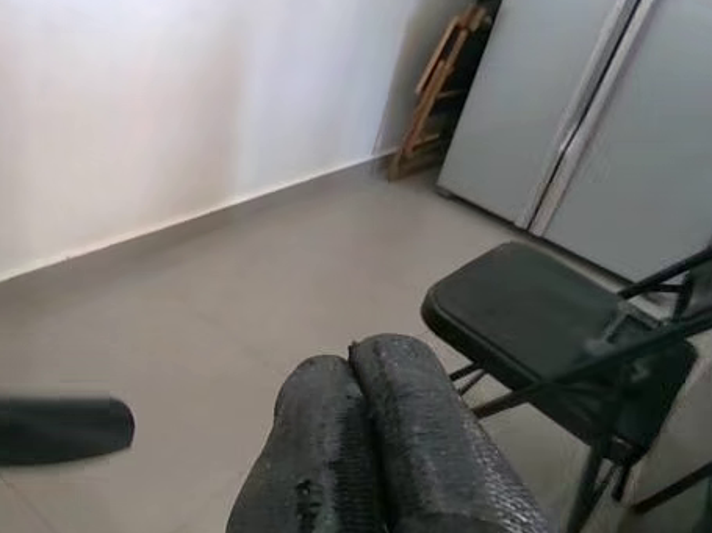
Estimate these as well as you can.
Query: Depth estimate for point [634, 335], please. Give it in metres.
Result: 0.978
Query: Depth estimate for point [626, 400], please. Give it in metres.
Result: 0.892
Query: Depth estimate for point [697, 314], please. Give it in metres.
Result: 0.794
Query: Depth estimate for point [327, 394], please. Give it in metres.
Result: 0.078
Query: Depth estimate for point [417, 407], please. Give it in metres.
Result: 0.074
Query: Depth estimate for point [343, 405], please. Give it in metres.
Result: 0.076
